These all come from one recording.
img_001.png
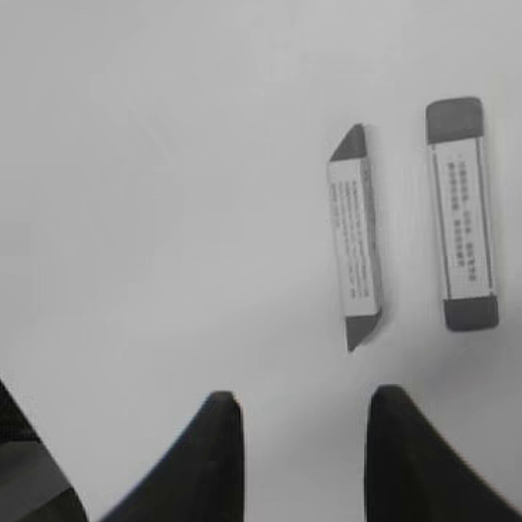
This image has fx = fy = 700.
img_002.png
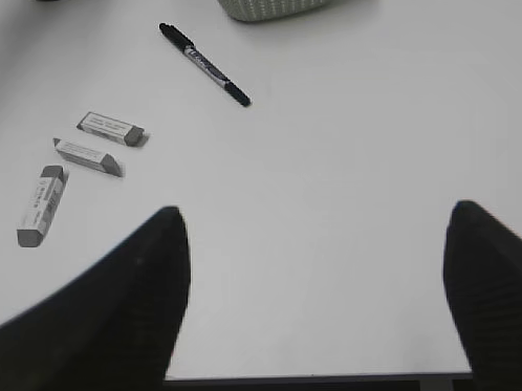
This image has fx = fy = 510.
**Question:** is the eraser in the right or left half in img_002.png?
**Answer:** left

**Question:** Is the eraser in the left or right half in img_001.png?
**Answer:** right

